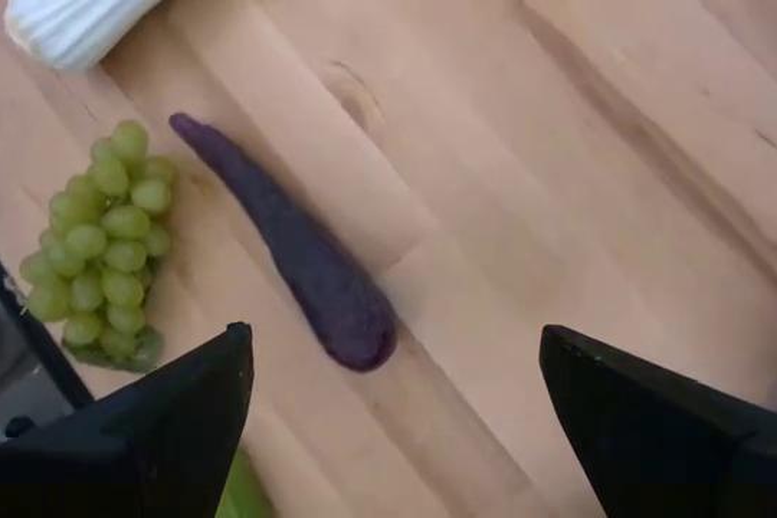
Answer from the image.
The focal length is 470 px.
Report the horizontal and vertical correction that brings the gripper in line with the leek at 68,26. A rough figure will do.
=> left by 16 centimetres, up by 9 centimetres
how much do we shift the wrist sideways to center the fingers on the long purple vegetable at 292,252
A rough figure will do.
=> left by 4 centimetres
How far from the camera would you say the long purple vegetable at 292,252 is? A rough figure will do.
=> ~22 centimetres
Robot, how far forward along the tool axis is the leek at 68,26 from your fingertips? A rough figure will do.
=> ~16 centimetres
